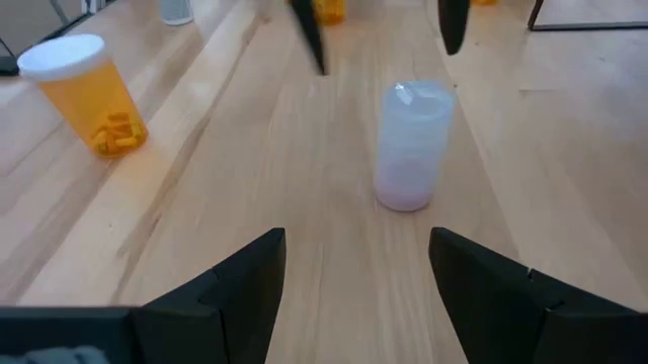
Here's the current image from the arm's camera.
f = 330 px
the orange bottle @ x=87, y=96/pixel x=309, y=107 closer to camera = orange bottle @ x=87, y=96
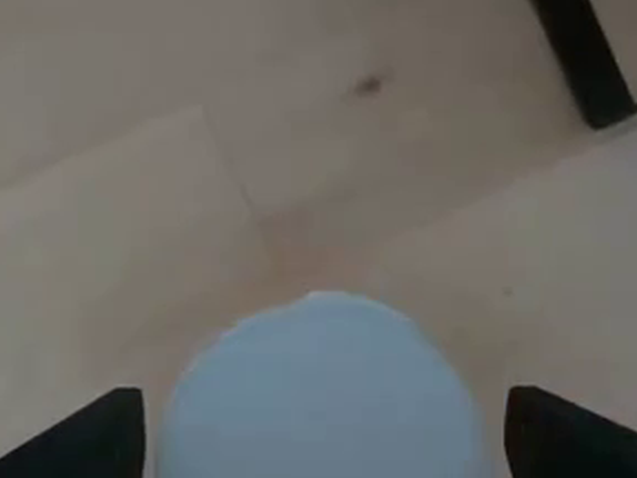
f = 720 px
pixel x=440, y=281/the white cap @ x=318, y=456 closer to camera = white cap @ x=318, y=456
